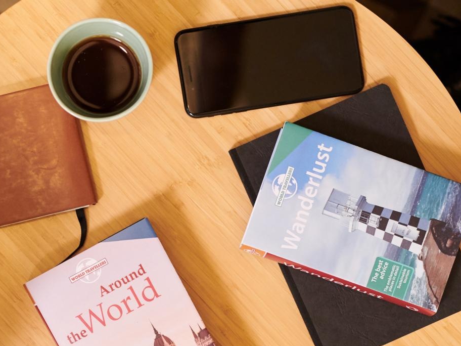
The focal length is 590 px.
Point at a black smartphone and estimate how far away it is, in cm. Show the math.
Position in the image: (268, 61)
Edge pixels: (181, 76), (359, 48)
Size in the image = √((359 − 181)² + (76 − 48)²) = 180 px
Actual size ≈ 15.0 cm
Depth = focal length × actual size ÷ size in the image = 590 × 15.0 ÷ 180 = 49.2 cm
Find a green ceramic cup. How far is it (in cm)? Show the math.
Position in the image: (79, 36)
Edge pixels: (51, 87), (143, 39)
Size in the image = √((143 − 51)² + (87 − 39)²) = 104 px
Actual size ≈ 7.8 cm
Depth = focal length × actual size ÷ size in the image = 590 × 7.8 ÷ 104 = 44.2 cm
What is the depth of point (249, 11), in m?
0.496
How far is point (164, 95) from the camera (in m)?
0.493
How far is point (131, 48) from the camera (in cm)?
45.2
